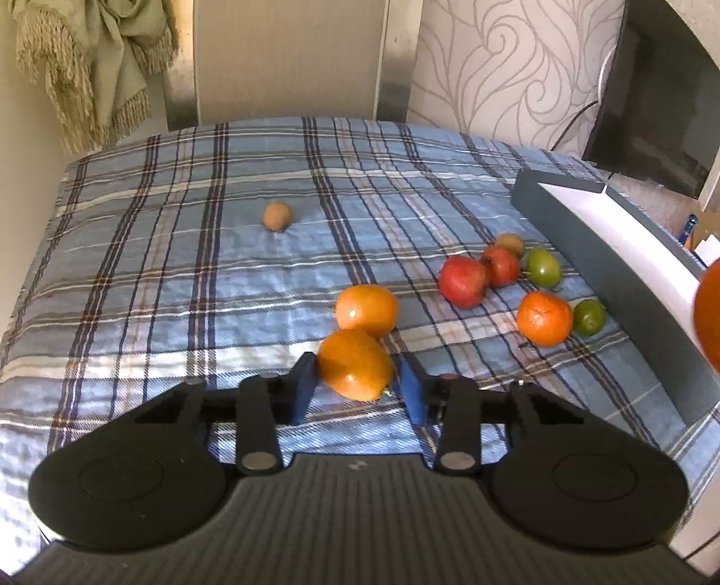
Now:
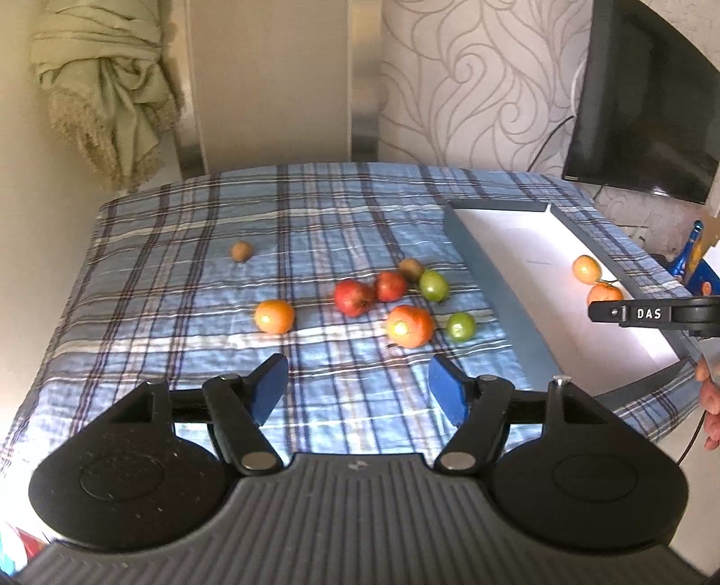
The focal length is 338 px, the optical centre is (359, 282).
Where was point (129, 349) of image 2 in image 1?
[116, 373]
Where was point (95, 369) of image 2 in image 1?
[63, 409]
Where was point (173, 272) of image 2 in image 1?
[173, 246]
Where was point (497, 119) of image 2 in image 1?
[524, 96]
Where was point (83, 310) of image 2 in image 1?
[41, 305]
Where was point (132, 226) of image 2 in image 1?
[108, 188]
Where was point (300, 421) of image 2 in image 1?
hidden
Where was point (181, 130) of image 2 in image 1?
[173, 76]
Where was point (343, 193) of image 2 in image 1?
[386, 154]
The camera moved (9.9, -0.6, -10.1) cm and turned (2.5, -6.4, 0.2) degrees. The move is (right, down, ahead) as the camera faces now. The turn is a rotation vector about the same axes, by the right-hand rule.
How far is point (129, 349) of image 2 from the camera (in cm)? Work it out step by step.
Same point in image 1: (116, 373)
Lens distortion: too large to triangulate
Depth ≈ 26.0 cm
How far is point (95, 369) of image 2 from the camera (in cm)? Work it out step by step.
Same point in image 1: (63, 409)
Lens distortion: too large to triangulate
Depth ≈ 23.6 cm
